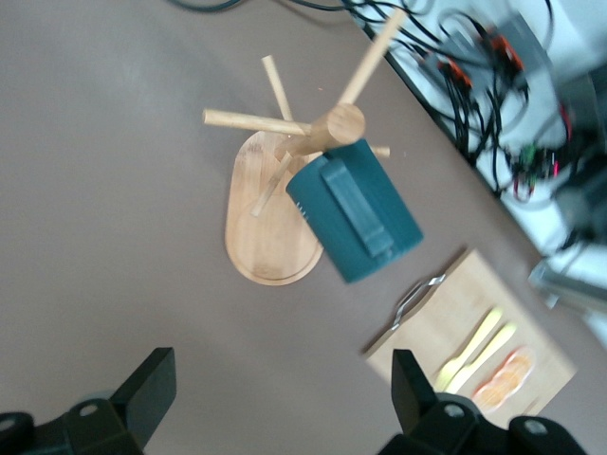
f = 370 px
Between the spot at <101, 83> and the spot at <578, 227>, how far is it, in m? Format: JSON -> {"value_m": 0.741}
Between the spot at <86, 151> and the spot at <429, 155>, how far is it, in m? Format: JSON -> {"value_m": 0.468}
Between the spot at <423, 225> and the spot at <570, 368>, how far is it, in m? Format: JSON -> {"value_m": 0.398}
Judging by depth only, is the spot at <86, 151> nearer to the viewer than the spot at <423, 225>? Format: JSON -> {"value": true}
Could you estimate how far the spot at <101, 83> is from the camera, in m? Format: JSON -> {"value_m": 0.447}
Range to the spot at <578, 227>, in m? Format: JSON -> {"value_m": 0.606}
